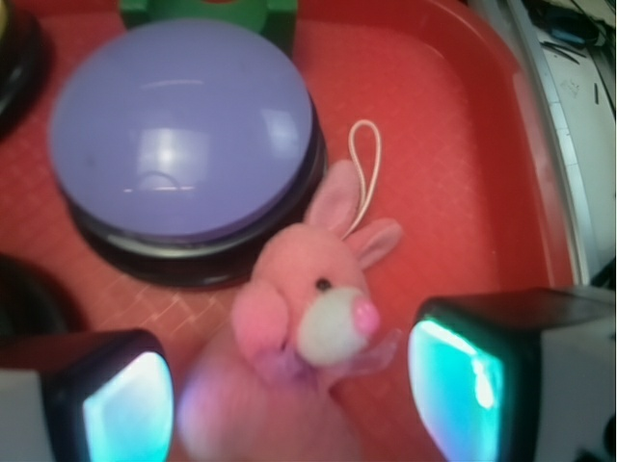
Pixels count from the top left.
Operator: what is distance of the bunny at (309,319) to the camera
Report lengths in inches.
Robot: 2.8
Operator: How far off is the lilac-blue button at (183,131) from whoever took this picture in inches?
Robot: 3.2
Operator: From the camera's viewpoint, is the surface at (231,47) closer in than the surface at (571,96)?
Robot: Yes
